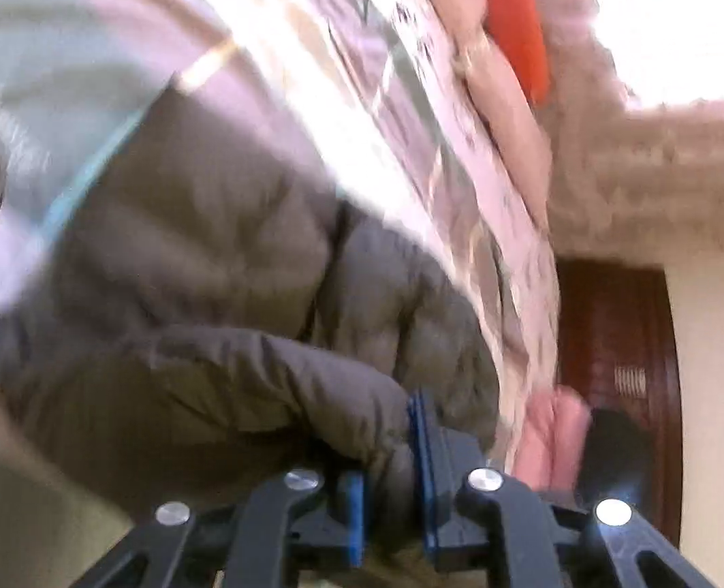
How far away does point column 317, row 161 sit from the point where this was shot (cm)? 41.1 cm
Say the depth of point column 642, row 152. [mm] 1182 mm
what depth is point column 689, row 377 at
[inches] 48.7 in
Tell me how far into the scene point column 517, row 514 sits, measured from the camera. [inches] 2.7 in
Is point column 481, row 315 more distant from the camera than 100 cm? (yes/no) no
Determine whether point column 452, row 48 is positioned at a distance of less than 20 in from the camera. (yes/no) no
